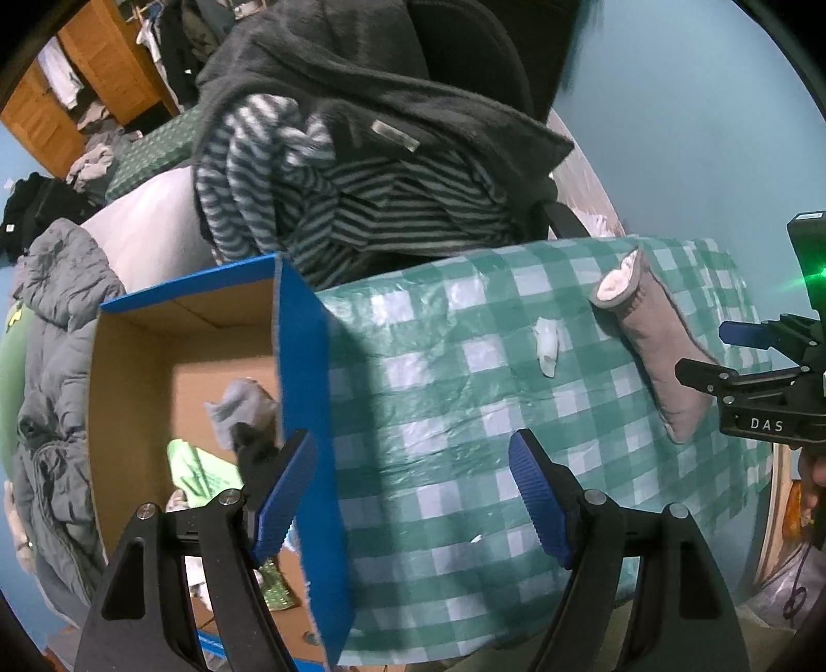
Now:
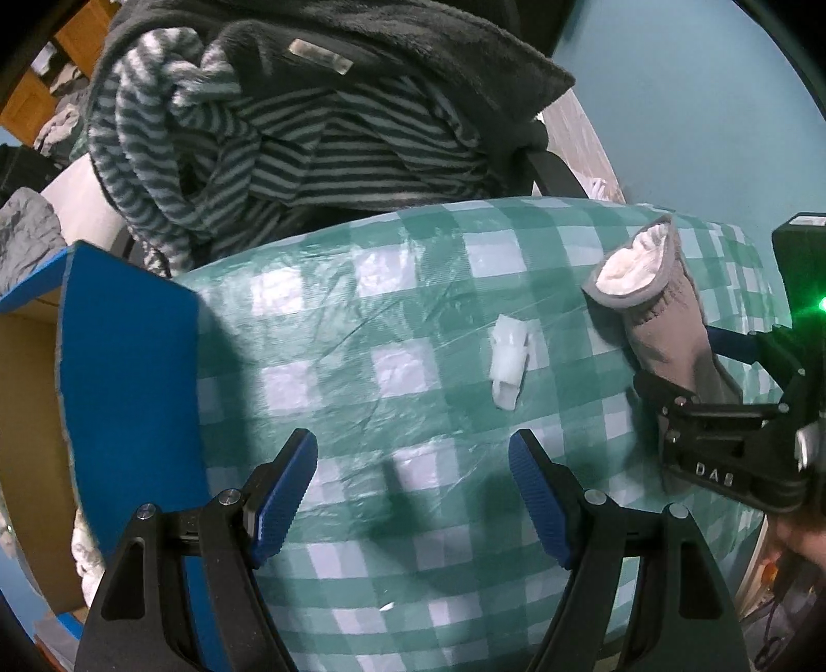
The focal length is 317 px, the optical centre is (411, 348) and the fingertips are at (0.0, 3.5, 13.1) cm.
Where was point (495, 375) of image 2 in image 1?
[541, 353]
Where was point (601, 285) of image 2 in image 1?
[600, 295]
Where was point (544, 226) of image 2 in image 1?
[561, 259]
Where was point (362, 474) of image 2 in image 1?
[460, 426]
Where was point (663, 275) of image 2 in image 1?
[633, 282]
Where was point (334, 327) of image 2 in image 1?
[436, 329]
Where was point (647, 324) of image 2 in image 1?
[630, 316]
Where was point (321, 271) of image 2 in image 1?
[423, 294]
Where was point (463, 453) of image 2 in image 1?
[525, 406]
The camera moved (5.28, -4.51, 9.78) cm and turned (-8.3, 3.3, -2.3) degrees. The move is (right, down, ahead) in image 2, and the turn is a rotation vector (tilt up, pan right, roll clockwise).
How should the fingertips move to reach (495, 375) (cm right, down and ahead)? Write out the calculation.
Same point in image 1: (541, 353)
Lens distortion: small
With the camera's turn undone = (541, 353) rotated by (8.3, -3.3, 2.3) degrees = (522, 312)
Shift in y = 312 - 375 = -63 px
Pixels from centre = 312 - 348 = -36 px
Depth = (focal length * move down - pixels from centre * move ahead) / shift = (317 * (-4.51) - (-36) * 9.78) / (-63) = (-1429.67 - (-352.08)) / (-63) = -1077.59 / (-63) = 17.1 cm
Right of the camera ≈ 4.7 cm
Down from the camera ≈ 1.5 cm
Offset = (right, down, depth) - fingertips = (4.7, 1.5, 17.1) - (0.0, 3.5, 13.1) = (4.7, -2.0, 4.0) cm
Between the fingers? no
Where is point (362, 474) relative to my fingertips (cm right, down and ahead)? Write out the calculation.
Same point in image 1: (460, 426)
Lens distortion: small
With the camera's turn undone = (460, 426) rotated by (8.3, -3.3, 2.3) degrees = (438, 380)
Shift in y = 380 - 474 = -94 px
Pixels from centre = 380 - 348 = 32 px
Depth = (focal length * move down - pixels from centre * move ahead) / shift = (317 * (-4.51) - 32 * 9.78) / (-94) = (-1429.67 - 312.96) / (-94) = -1742.63 / (-94) = 18.5 cm
Right of the camera ≈ -3.1 cm
Down from the camera ≈ 7.9 cm
Offset = (right, down, depth) - fingertips = (-3.1, 7.9, 18.5) - (0.0, 3.5, 13.1) = (-3.1, 4.4, 5.4) cm
Between the fingers? no
